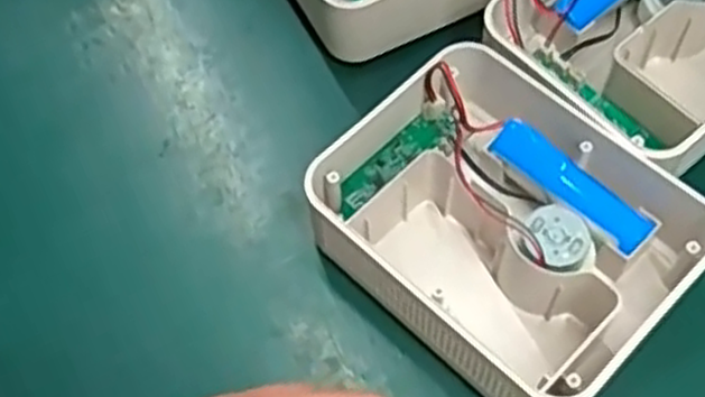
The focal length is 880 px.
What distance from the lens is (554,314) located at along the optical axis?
331 millimetres

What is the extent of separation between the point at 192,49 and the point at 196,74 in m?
0.015

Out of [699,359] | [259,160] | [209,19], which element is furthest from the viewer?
[209,19]

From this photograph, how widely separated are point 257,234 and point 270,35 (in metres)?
0.103

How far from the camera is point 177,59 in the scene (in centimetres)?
40.0

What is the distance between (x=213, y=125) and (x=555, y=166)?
0.147m

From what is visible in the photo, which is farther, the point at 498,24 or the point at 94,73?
the point at 94,73

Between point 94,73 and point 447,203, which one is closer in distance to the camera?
point 447,203

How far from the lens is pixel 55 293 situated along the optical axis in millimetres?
355

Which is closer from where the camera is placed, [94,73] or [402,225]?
[402,225]

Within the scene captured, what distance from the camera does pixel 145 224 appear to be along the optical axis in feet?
1.195

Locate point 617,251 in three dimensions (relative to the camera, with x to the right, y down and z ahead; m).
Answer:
(0.096, 0.019, 0.323)

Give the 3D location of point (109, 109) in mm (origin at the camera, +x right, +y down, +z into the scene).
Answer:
(-108, -40, 390)

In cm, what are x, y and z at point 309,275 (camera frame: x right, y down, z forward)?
(-1.7, 3.0, 35.0)

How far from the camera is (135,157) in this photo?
37.7 cm

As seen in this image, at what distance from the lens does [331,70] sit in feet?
1.310

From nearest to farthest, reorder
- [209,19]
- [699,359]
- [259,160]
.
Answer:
[699,359] → [259,160] → [209,19]

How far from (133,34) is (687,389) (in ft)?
0.918

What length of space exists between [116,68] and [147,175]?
2.29 inches

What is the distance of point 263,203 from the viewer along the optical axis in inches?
14.48

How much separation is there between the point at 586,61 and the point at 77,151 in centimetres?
22.5

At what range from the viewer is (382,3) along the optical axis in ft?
1.192

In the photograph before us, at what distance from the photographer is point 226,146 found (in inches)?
14.99
